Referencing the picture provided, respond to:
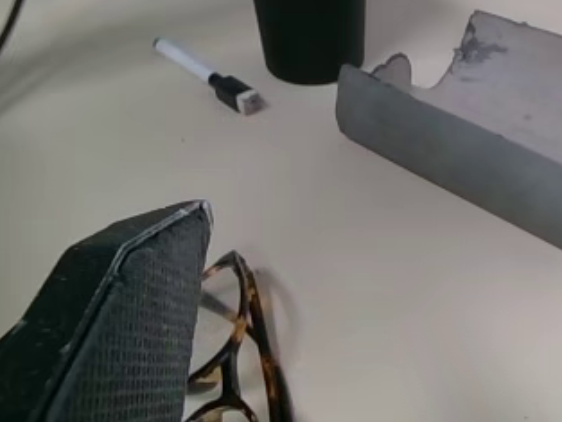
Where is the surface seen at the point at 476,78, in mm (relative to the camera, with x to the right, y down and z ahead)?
(117, -79, 409)

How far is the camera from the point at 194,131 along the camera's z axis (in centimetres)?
39.3

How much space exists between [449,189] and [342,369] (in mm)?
110

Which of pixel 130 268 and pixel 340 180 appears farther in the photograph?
pixel 340 180

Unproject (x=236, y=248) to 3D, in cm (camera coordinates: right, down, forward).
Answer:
(-1.9, 1.6, 31.6)

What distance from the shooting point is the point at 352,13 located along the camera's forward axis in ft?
1.321

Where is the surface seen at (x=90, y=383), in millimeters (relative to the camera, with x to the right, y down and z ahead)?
(-17, 16, 68)

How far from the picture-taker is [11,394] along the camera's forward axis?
6.3 cm

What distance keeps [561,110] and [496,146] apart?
102mm

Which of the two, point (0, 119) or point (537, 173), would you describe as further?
point (0, 119)

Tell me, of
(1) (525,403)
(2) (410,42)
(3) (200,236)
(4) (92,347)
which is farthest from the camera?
(2) (410,42)

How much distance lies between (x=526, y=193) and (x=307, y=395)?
12.3cm

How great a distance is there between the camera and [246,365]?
0.263 metres

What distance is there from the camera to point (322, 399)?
24.7cm

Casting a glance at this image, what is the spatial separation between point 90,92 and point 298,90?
4.85 inches

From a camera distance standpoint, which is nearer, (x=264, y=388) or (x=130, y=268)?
(x=130, y=268)

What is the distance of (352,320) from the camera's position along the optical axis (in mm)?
274

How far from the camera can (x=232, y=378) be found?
9.69 inches

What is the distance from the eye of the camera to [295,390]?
25.1cm

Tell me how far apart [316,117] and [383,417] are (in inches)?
7.81

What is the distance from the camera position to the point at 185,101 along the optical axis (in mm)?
420

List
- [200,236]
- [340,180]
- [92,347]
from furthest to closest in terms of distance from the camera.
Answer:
[340,180] > [200,236] > [92,347]

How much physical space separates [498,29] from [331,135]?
0.120 metres
